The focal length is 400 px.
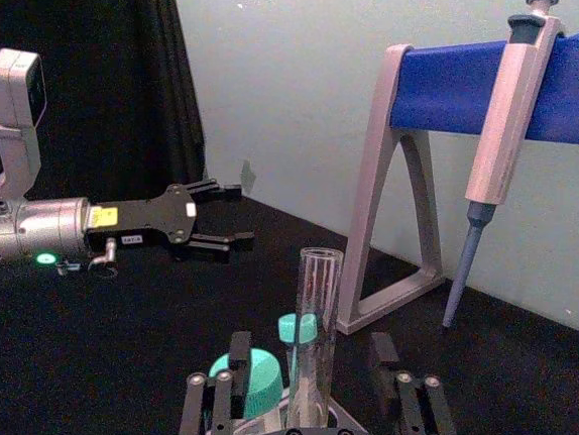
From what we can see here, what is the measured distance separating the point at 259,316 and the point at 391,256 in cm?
22.2

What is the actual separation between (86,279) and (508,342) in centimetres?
52.7

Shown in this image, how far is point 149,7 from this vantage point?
0.880 metres

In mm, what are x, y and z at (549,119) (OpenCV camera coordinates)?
(169, -64, 255)

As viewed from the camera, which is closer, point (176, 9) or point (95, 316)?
point (95, 316)

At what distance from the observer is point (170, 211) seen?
1.257ft

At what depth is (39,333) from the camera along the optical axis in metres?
0.436

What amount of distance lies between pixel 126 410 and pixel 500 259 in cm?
40.3

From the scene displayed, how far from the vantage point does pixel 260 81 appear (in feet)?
2.405

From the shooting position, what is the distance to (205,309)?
46.2cm

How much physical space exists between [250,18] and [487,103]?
21.28 inches

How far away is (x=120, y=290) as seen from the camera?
51.7 cm

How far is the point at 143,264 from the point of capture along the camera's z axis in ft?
1.923

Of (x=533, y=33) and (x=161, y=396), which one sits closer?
(x=533, y=33)

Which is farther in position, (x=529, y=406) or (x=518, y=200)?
(x=518, y=200)

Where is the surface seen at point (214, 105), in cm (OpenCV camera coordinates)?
(-16.9, -25.3, 89.9)

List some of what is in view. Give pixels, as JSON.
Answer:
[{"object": "tube", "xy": [316, 323]}]

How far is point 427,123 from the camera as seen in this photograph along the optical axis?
0.331 meters
